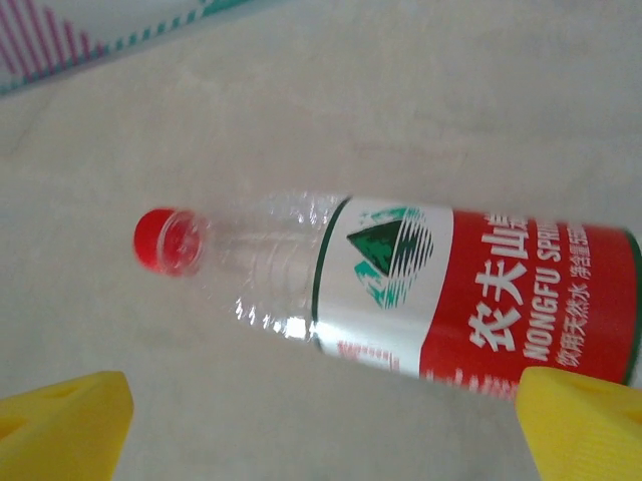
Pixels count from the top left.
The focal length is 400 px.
- extra depth of the pale marbled tabletop at (451, 100) over pixel (127, 399): 3.6 inches
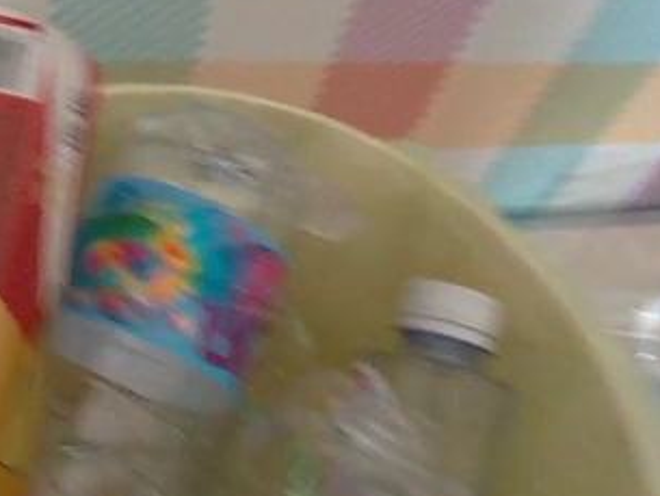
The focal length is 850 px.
- extra depth of pixel (258, 241) over pixel (83, 113): 2.3 inches
